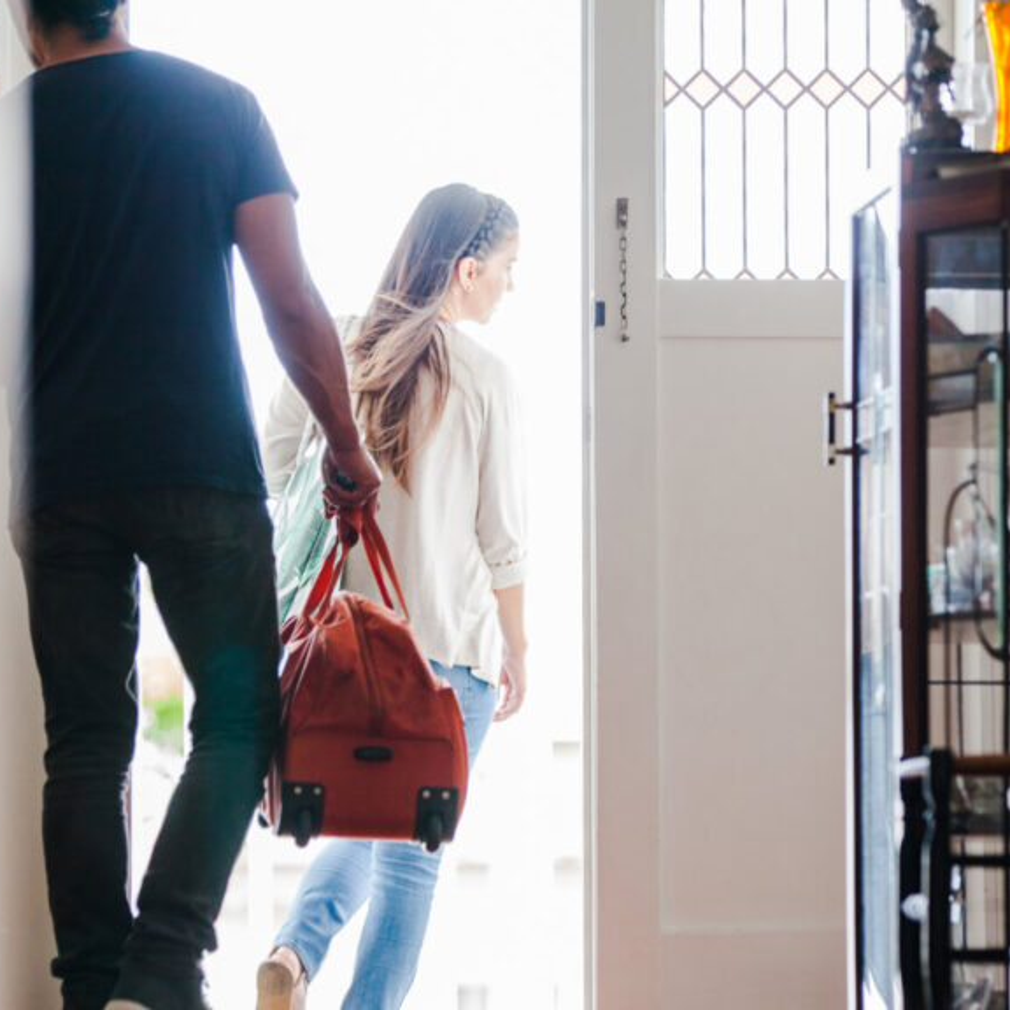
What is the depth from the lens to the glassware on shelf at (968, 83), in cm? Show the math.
Edge pixels: (971, 0), (970, 145)
Real size across the line of sight ≈ 22.4 cm
Size in the image = √((971 − 970)² + (145 − 0)²) = 145 px
Focal length ≈ 3870 px
Depth = focal length × real size ÷ size in the image = 3870 × 22.4 ÷ 145 = 597.8 cm
